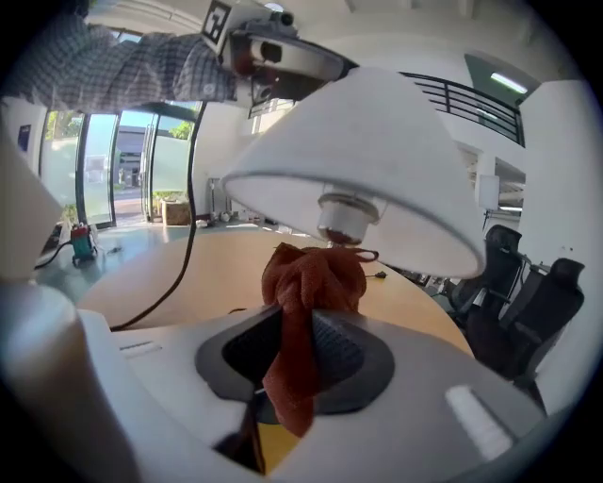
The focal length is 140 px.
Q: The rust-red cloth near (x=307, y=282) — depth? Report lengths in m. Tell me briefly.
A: Around 0.11 meters.
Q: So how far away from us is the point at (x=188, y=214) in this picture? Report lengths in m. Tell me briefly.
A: Depth: 2.72 meters.
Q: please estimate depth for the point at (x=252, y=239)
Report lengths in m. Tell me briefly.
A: 0.63 meters.
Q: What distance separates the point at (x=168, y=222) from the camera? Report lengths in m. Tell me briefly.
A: Close to 2.35 meters.
